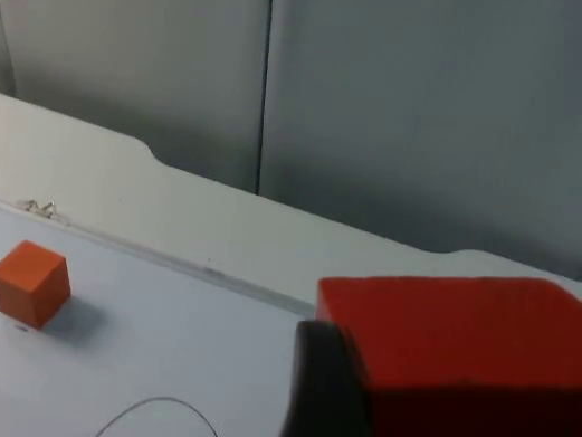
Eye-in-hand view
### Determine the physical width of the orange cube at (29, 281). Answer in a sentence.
The physical width of the orange cube at (29, 281) comes out to 3.0 inches.

